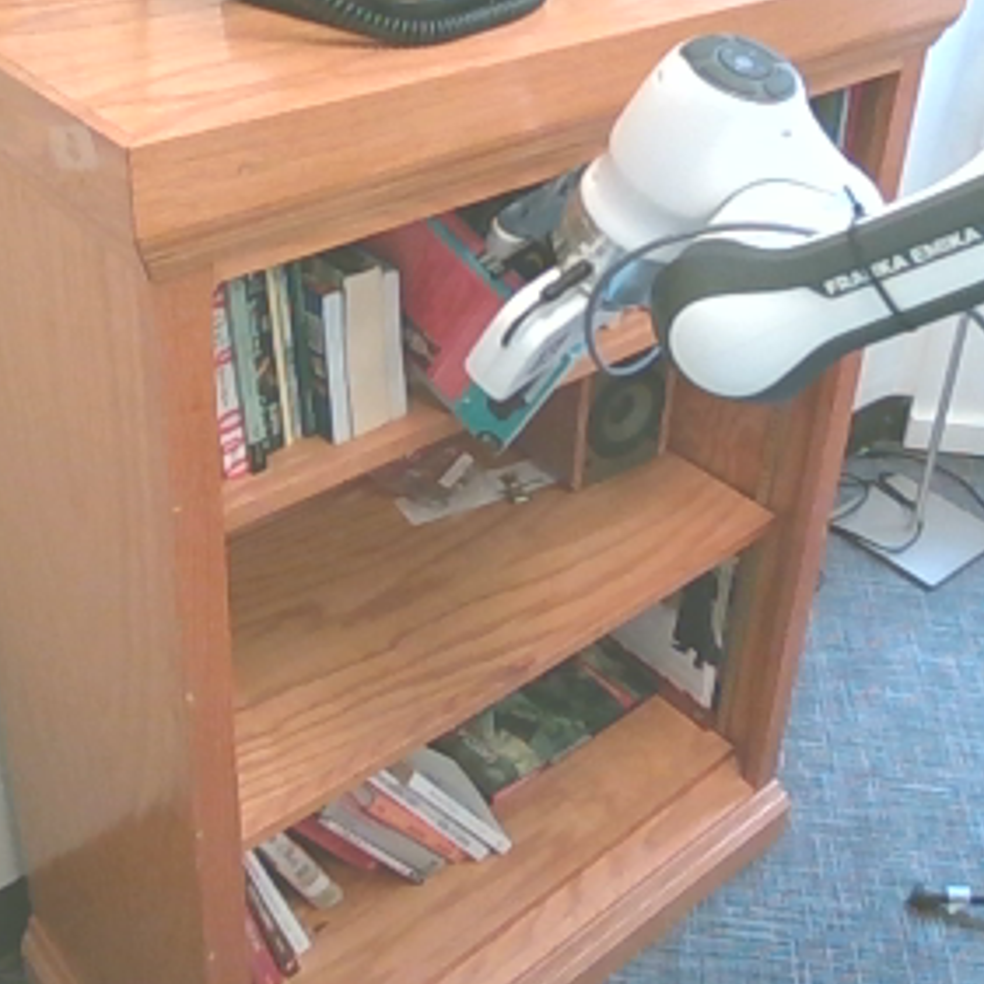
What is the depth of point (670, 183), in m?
0.825
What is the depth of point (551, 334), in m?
0.876
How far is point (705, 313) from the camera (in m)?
0.756
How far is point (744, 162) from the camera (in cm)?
81.3
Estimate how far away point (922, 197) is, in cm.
69.9
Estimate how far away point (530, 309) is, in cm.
86.3
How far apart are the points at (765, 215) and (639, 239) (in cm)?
9.6
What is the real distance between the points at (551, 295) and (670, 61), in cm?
15.8
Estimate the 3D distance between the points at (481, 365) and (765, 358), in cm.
21.6
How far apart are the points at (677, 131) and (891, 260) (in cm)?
15.8
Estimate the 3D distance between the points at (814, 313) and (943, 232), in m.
0.080
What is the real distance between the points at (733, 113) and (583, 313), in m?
0.171
